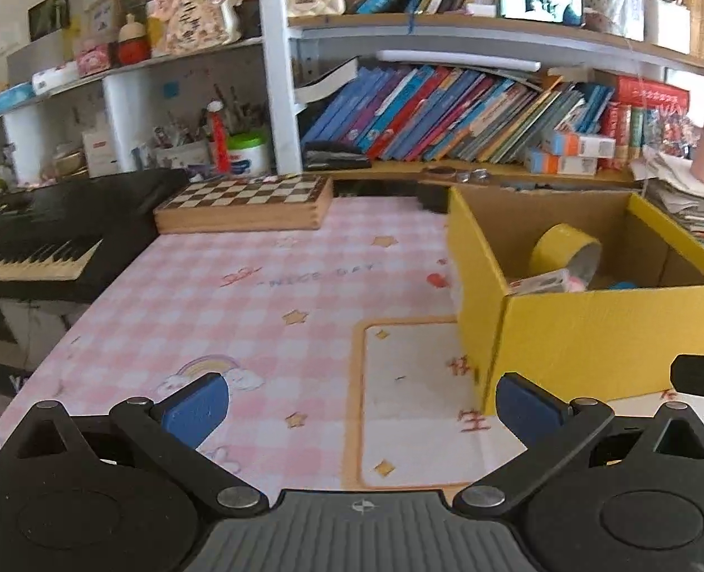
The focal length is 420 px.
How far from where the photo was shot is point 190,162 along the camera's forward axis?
35.34 inches

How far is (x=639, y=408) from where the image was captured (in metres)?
0.294

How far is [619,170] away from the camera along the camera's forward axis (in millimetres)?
725

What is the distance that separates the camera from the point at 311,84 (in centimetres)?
70.2

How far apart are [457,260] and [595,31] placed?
0.559 m

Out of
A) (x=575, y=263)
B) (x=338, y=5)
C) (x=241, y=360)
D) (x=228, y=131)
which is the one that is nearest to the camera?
(x=241, y=360)

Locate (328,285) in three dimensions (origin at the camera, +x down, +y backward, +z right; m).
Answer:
(-0.001, -0.501, -0.028)

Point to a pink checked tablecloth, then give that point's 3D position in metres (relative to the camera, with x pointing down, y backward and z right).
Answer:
(198,297), at (0.014, -0.496, -0.192)

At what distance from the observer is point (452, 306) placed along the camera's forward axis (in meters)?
0.449

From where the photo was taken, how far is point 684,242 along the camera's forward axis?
32.1cm

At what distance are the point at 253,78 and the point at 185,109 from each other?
0.209 m

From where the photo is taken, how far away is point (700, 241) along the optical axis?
51.8 cm

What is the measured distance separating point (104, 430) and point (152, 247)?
620 mm

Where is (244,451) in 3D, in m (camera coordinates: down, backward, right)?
(0.130, -0.301, -0.085)

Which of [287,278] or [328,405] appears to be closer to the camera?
[328,405]

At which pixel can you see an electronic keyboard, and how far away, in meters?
(42,235), 0.660 meters

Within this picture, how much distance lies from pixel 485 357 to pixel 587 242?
0.663ft

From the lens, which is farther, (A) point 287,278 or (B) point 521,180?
(B) point 521,180

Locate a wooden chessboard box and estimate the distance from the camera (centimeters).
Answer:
(247,202), 63.4 centimeters

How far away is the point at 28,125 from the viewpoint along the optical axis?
2.776 ft
